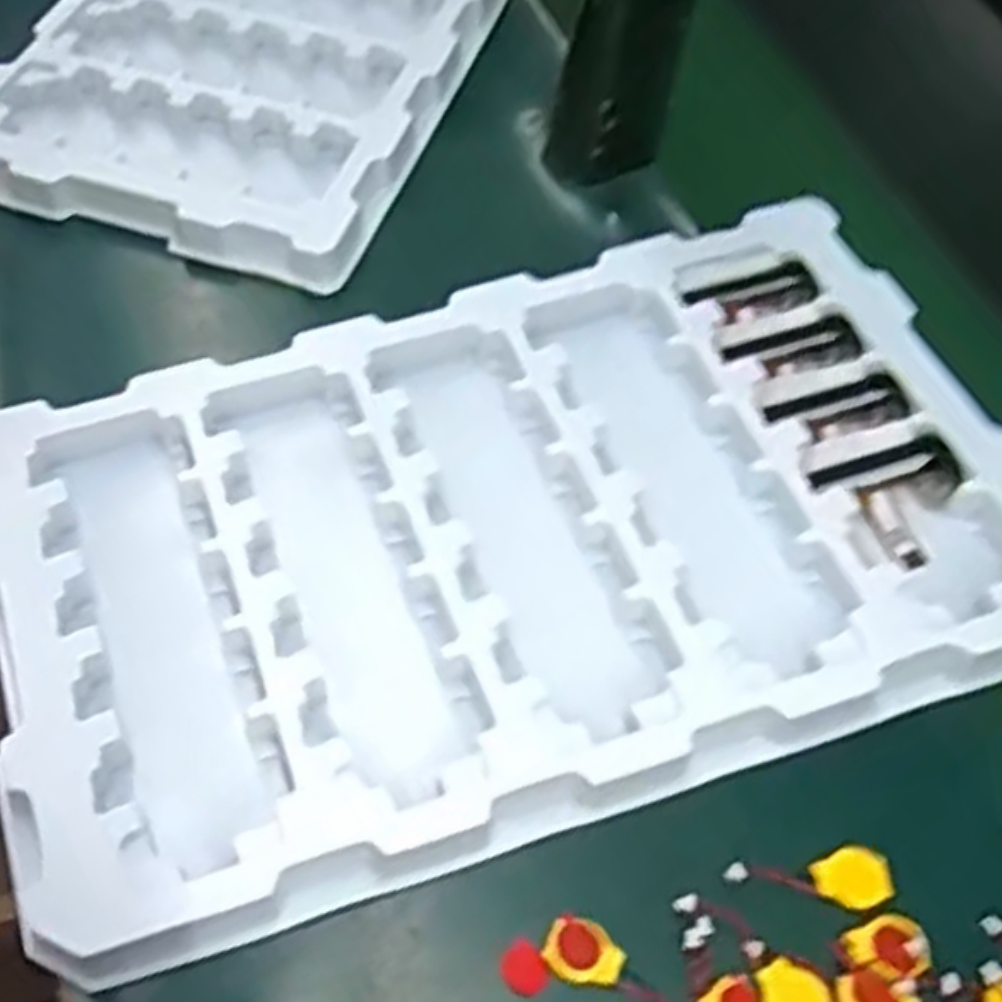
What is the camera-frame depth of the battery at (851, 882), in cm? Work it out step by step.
Edge pixels: (810, 877), (892, 877)
Physical span across the view ~ 2.9 cm
Span in the image = 892 - 810 = 82 px
Focal length ~ 1170 px
Depth = focal length * physical span / span in the image = 1170 * 2.9 / 82 = 41.4 cm
